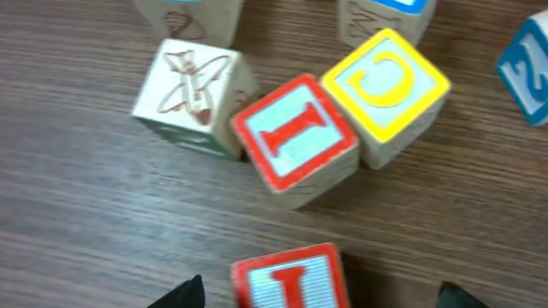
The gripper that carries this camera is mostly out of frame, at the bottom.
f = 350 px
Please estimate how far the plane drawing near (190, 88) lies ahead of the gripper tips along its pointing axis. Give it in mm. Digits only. 42
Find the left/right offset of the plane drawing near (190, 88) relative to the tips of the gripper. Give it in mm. 42 to the left
